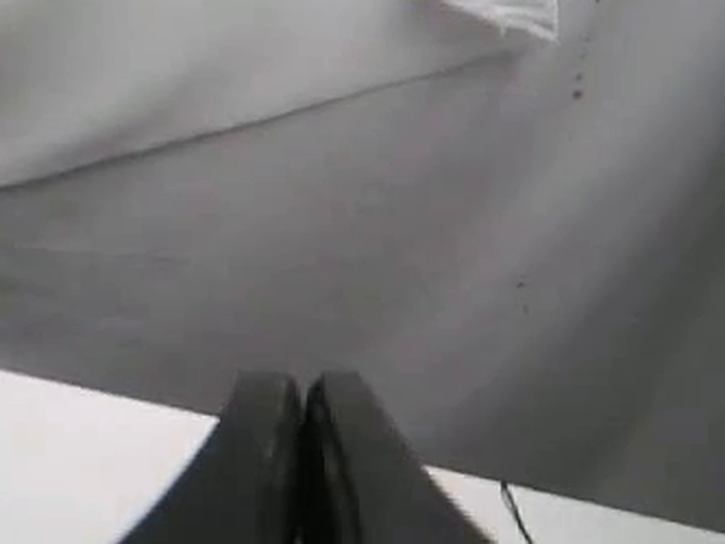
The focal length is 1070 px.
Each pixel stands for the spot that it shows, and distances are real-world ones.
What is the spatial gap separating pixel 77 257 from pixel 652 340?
74.5cm

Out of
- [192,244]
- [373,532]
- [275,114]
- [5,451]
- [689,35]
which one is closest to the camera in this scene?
[373,532]

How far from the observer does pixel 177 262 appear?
1.394 m

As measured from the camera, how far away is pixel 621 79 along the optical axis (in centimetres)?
122.6

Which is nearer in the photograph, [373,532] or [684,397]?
[373,532]

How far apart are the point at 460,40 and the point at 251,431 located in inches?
45.44

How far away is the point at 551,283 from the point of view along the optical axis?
1353 millimetres

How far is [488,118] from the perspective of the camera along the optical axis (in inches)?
49.70

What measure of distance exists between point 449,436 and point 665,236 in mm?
394

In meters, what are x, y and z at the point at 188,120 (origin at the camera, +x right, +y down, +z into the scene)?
(-0.213, -0.185, 1.294)

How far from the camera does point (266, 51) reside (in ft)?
4.069

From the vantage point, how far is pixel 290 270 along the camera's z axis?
1383mm

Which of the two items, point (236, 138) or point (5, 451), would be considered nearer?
point (5, 451)

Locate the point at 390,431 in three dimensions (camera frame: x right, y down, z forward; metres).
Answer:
(0.003, 0.015, 0.099)

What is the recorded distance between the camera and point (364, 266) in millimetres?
1369

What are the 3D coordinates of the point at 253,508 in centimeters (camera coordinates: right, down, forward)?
(-0.9, 1.9, 8.6)

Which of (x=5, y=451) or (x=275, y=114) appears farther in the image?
(x=275, y=114)

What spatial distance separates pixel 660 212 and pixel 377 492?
1257 millimetres

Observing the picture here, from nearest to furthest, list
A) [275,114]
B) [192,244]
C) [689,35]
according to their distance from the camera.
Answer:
1. [689,35]
2. [275,114]
3. [192,244]

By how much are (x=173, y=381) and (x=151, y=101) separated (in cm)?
41.0

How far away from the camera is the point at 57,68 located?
1.278 meters

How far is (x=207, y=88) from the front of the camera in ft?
4.167

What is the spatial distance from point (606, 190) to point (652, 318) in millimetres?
182
